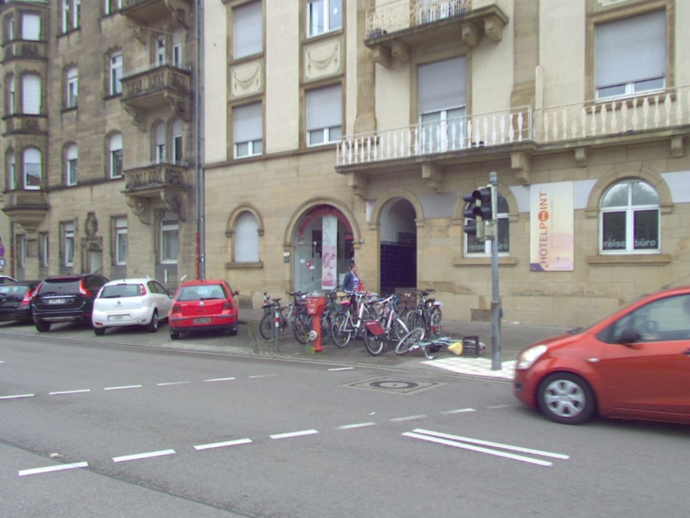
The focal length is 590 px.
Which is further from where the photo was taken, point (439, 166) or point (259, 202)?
point (259, 202)

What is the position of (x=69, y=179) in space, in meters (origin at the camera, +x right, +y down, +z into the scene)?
(-13.38, -3.71, 29.00)

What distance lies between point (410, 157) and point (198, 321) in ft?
23.9

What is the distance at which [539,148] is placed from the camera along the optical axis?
1485 centimetres

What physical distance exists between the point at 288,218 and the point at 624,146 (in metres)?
10.7

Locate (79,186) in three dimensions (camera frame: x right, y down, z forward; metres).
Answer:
(-12.40, -3.28, 27.89)

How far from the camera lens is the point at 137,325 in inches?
637

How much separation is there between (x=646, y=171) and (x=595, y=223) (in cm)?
161

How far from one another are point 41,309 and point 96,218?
412 inches

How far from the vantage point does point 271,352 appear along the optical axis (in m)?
12.5

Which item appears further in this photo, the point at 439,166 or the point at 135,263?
the point at 135,263

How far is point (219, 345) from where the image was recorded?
1411 centimetres

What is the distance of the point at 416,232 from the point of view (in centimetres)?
1734

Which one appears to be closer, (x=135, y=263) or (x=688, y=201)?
(x=688, y=201)

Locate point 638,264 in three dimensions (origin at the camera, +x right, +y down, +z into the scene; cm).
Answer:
(697, 13, 1393)

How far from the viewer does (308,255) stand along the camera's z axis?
69.8 feet

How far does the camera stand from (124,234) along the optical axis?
86.0 feet

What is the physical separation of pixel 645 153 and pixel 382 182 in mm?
7295

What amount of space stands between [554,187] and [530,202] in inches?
26.6

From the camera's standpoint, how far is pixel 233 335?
15.2 m

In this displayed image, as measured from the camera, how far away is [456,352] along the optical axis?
11.0 m

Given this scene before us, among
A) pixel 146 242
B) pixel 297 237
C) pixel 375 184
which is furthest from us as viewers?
pixel 146 242

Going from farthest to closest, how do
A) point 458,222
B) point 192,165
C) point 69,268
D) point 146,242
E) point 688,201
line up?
point 69,268
point 146,242
point 192,165
point 458,222
point 688,201
